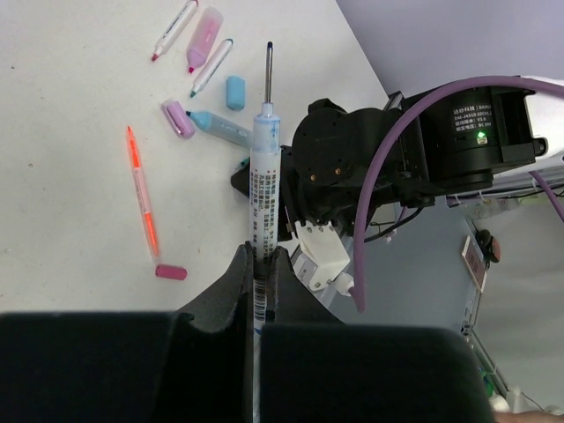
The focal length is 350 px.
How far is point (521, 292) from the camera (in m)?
1.143
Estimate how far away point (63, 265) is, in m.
0.305
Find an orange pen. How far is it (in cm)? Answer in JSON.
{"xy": [132, 145], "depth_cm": 35.8}
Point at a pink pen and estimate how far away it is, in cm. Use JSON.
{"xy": [210, 22], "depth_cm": 43.8}
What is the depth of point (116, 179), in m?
0.345
